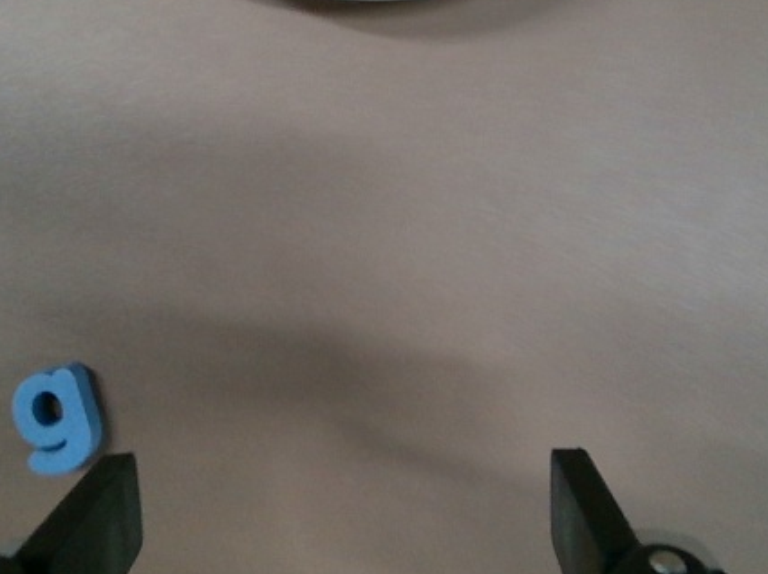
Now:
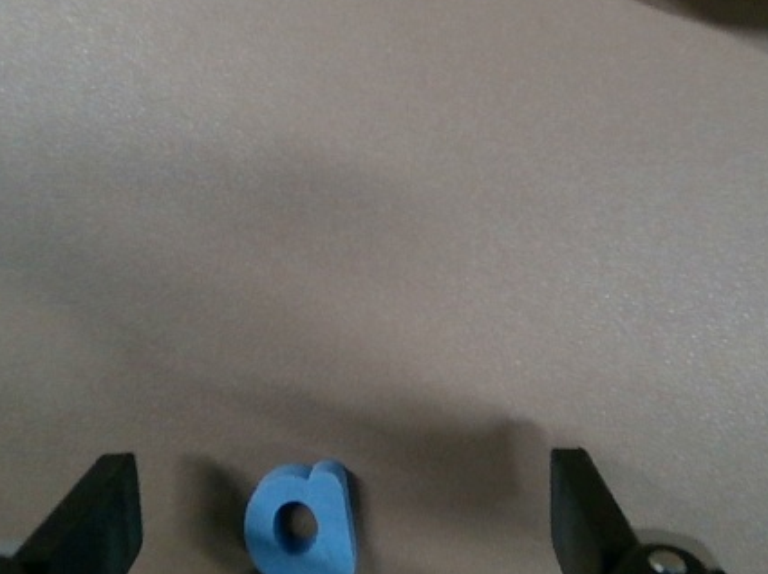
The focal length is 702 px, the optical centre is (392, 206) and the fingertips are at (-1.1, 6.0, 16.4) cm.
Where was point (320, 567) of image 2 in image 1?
[68, 434]
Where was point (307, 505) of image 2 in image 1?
[54, 393]
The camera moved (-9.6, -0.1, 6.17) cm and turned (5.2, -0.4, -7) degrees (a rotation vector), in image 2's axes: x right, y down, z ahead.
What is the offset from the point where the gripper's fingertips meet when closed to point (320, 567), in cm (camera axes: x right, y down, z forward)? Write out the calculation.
Match in image 1: (68, 434)
Lens distortion: small
Corrected for the turn = (68, 434) rotated by (-5.2, 0.4, 7) degrees = (34, 463)
Disparity in x = 34 - 320 = -286 px
Pixels from centre = 34 - 392 = -358 px
Depth = (focal length * move right - pixels from centre * move ahead) / disparity = (702 * (-9.6) - (-358) * 6.17) / (-286) = (-6739.2 - (-2208.86)) / (-286) = -4530.34 / (-286) = 15.8 cm
Right of the camera = (x - centre x) * depth / focal length = (320 - 392) * 15.8 / 702 = -1.6 cm
Down from the camera = (y - centre y) * depth / focal length = (567 - 206) * 15.8 / 702 = 8.1 cm
From the fingertips = (right, down, depth) - fingertips = (-1.6, 8.1, 15.8) - (-1.1, 6.0, 16.4) = (-0.5, 2.1, -0.6) cm
Between the fingers? no
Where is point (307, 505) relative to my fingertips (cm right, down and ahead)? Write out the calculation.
Match in image 1: (54, 393)
Lens distortion: small
Corrected for the turn = (54, 393) rotated by (-5.2, 0.4, 7) degrees = (27, 418)
Disparity in x = 27 - 307 = -280 px
Pixels from centre = 27 - 392 = -365 px
Depth = (focal length * move right - pixels from centre * move ahead) / disparity = (702 * (-9.6) - (-365) * 6.17) / (-280) = (-6739.2 - (-2252.05)) / (-280) = -4487.15 / (-280) = 16.0 cm
Right of the camera = (x - centre x) * depth / focal length = (307 - 392) * 16.0 / 702 = -1.9 cm
Down from the camera = (y - centre y) * depth / focal length = (505 - 206) * 16.0 / 702 = 6.8 cm
From the fingertips = (right, down, depth) - fingertips = (-1.9, 6.8, 16.0) - (-1.1, 6.0, 16.4) = (-0.8, 0.8, -0.4) cm
Between the fingers? yes
